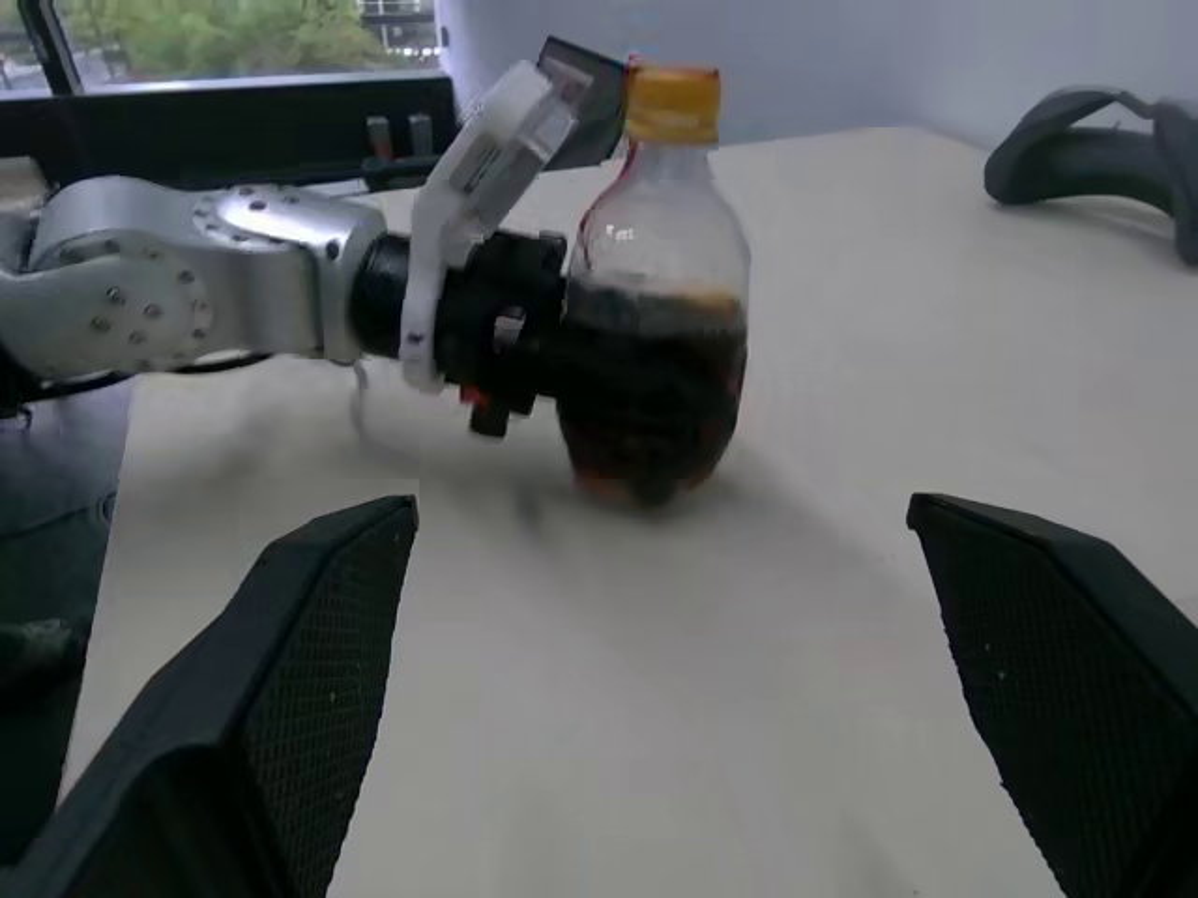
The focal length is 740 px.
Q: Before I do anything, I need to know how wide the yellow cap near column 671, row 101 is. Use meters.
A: The breadth of the yellow cap near column 671, row 101 is about 0.030 meters.
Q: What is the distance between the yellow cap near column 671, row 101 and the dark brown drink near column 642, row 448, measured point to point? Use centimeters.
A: distance from the yellow cap near column 671, row 101 to the dark brown drink near column 642, row 448 is roughly 11.9 centimeters
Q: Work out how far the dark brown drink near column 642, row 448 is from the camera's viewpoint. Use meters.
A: Seen from the camera, the dark brown drink near column 642, row 448 lies at a depth of 0.278 meters.
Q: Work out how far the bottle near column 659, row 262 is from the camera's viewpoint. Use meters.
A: The range from the camera to the bottle near column 659, row 262 is 0.254 meters.
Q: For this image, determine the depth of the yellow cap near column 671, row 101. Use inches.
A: From the viewpoint of this photo, the yellow cap near column 671, row 101 is 9.2 inches away.
